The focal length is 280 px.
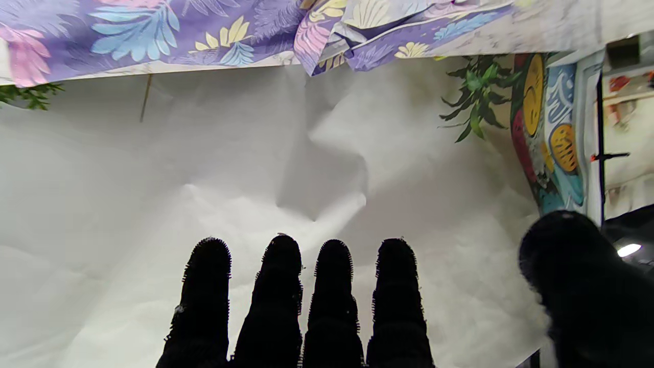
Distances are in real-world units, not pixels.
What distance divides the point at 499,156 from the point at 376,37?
0.813m

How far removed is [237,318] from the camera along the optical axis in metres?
0.624

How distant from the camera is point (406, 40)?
1.321 feet

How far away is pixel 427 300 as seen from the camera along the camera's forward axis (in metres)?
0.851

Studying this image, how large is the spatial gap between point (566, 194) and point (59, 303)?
1564 millimetres

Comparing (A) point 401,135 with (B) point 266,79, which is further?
(A) point 401,135

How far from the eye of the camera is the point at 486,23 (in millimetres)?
445

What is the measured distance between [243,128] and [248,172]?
0.095 m

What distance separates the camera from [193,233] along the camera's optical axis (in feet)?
1.785

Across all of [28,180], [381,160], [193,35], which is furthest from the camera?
[381,160]

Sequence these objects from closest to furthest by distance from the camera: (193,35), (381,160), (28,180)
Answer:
(193,35), (28,180), (381,160)

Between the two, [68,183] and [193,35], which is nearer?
[193,35]

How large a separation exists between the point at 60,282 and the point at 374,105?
0.792 metres

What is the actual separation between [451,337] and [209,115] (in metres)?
0.918

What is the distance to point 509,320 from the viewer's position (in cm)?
91.6

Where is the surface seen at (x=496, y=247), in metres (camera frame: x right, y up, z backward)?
(0.590, -0.203, -0.932)

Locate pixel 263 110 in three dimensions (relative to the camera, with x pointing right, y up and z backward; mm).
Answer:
(-128, 170, -625)

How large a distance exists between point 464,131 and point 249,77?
0.732 meters

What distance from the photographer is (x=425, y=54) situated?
1.885 feet

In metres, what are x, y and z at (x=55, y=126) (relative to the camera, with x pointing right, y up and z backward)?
(-0.432, 0.098, -0.449)

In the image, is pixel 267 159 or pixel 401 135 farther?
pixel 401 135

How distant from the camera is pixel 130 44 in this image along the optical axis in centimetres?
27.6

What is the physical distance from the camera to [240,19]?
0.888 feet
